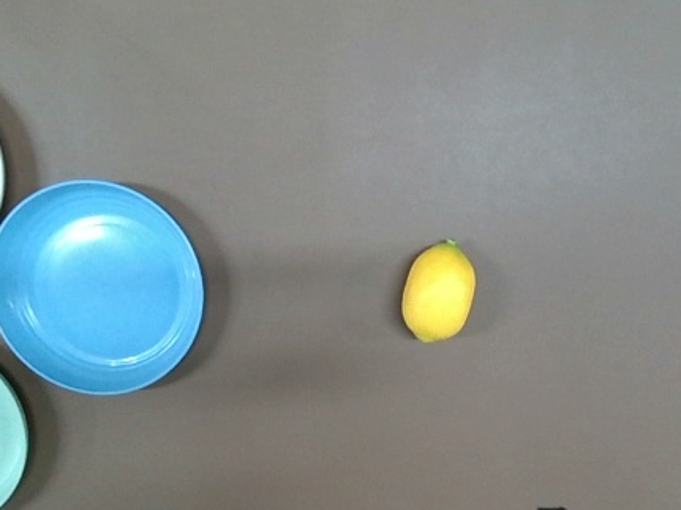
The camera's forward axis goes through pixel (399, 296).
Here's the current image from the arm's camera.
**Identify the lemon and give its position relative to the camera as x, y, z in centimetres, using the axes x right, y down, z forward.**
3.2, -0.5, 49.9

